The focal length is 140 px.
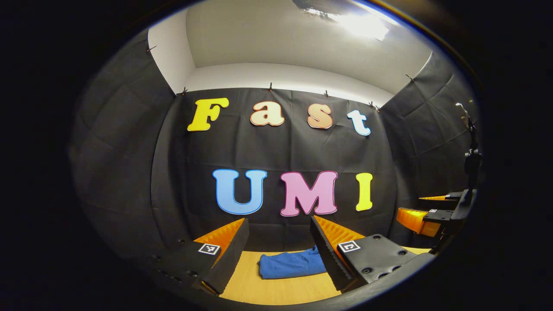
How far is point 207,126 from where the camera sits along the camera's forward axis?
83.6 centimetres

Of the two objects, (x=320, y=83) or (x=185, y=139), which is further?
(x=320, y=83)

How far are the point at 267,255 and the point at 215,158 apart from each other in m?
0.779

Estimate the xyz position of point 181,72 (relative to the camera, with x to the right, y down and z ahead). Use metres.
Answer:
(-1.323, -1.380, 1.209)

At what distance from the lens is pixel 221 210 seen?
2.424 feet

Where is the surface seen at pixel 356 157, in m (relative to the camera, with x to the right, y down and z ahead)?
(0.568, -0.010, 0.844)

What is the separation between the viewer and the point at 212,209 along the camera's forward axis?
0.732 m

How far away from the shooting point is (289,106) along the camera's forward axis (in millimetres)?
925

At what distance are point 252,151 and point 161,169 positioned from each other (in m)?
0.660

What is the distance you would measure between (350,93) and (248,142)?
5.642 ft

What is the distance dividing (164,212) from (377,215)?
4.964 ft

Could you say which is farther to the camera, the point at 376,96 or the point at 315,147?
the point at 376,96

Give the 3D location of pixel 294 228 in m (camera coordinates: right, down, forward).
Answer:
(0.115, 0.473, 0.730)

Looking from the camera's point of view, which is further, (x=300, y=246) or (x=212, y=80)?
(x=212, y=80)

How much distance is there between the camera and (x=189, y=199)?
2.379 ft

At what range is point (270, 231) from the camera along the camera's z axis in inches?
28.94

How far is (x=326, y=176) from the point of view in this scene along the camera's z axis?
2.623ft

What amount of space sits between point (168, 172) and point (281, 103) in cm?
97.8

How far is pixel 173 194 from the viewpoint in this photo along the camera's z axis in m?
0.708

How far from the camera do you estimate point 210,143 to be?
2.665 feet

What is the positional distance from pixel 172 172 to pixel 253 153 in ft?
1.930
